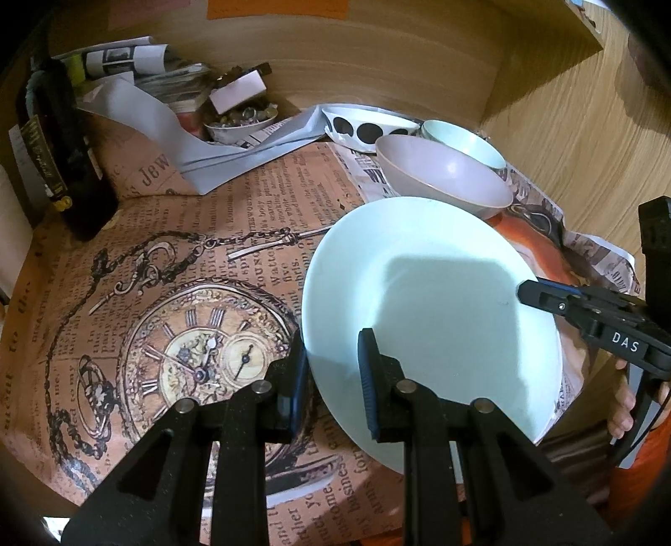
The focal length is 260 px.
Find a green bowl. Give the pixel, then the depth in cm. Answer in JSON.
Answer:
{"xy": [461, 143], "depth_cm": 37.2}

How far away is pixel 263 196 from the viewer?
24.4 cm

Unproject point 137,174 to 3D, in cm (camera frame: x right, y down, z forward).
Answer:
(-21.1, -10.4, 20.1)

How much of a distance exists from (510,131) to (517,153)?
4.7cm

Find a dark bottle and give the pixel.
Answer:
(63, 168)

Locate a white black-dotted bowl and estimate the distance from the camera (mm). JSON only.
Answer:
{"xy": [365, 126], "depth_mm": 282}

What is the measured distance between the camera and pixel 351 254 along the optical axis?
0.15 metres

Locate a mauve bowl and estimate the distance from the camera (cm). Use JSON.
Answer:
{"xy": [440, 177], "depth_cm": 28.8}

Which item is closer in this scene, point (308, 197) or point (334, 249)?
point (334, 249)

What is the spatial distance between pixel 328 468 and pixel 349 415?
0.04 meters

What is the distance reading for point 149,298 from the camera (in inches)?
6.08

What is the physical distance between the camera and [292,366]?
0.298ft

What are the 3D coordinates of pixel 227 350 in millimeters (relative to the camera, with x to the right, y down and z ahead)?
(-65, 47, 142)

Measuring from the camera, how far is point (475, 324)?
154mm

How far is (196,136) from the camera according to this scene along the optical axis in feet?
0.86

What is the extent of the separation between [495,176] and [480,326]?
0.20m

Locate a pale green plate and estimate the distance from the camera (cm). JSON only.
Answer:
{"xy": [428, 303], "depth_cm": 15.8}

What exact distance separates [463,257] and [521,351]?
8.3cm

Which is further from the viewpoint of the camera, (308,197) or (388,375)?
(308,197)

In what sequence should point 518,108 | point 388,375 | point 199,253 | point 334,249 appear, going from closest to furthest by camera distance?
1. point 388,375
2. point 334,249
3. point 199,253
4. point 518,108

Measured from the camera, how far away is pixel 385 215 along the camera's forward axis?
0.541 ft

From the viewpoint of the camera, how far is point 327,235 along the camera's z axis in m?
0.14
